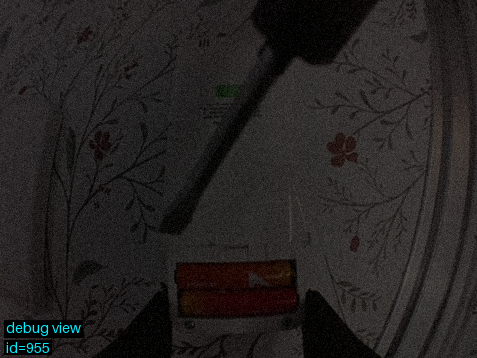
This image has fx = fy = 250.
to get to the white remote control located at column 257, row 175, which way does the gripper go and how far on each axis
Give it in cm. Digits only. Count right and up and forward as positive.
0.7, 4.6, 2.4
